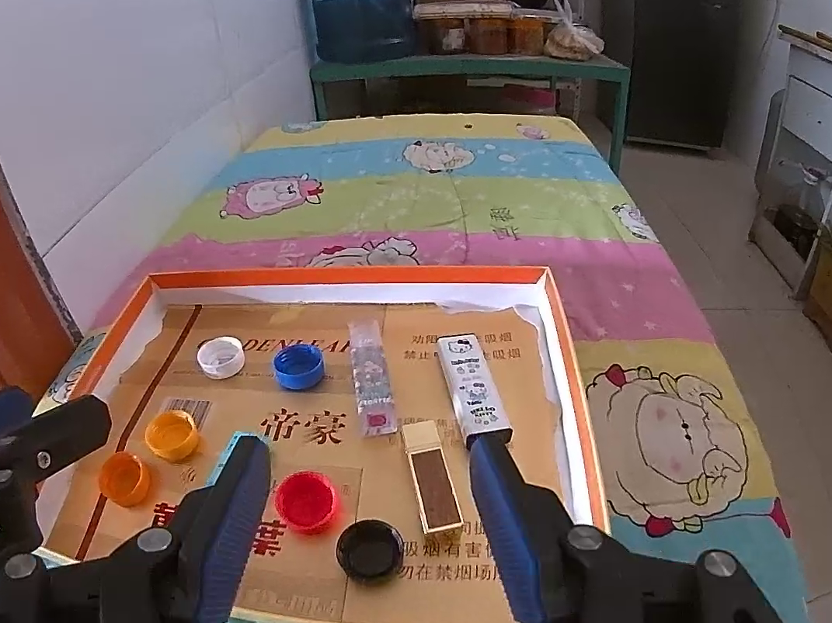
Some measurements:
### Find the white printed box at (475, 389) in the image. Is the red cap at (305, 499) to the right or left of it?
left

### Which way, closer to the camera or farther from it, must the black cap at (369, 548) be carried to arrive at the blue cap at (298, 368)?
farther

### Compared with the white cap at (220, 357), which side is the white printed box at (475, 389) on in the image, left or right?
right

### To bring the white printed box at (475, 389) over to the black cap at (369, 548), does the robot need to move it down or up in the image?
down

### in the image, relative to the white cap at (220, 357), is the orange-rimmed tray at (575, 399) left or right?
right

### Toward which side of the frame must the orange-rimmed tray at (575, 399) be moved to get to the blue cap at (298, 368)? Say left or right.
left

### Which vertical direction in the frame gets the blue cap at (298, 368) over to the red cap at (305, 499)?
down

